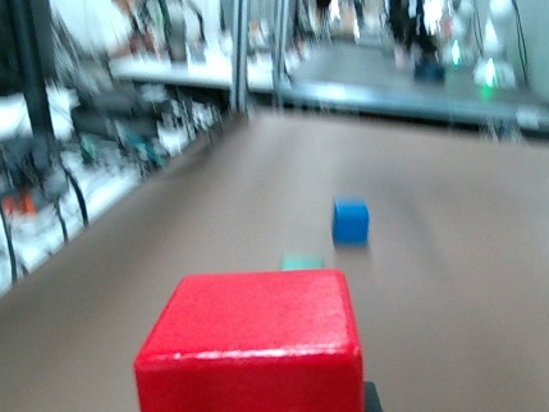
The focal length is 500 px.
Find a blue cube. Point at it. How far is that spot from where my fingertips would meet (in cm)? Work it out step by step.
Where the fingertips would meet: at (267, 406), depth ≈ 16.4 cm
Blue cube: at (350, 229), depth ≈ 71.3 cm
Ahead = object depth − fingertip depth = 71.3 − 16.4 = 54.9 cm
Right of the fingertips ≈ 8.4 cm
Down from the fingertips ≈ -4.7 cm
Distance = √(ahead² + right² + down²) = √(54.9² + 8.4² + (-4.7)²) = 55.7 cm
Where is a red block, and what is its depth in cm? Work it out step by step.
Position in the image: (250, 360)
Edges: (140, 402), (362, 394)
Size in the image = √((362 − 140)² + (402 − 394)²) = 222 px
Real size ≈ 4.9 cm
Distance = focal length × real size / size in the image = 500 × 4.9 / 222 = 11.0 cm
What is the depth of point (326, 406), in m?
0.11
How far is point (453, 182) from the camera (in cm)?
101.3
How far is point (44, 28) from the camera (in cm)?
106.6
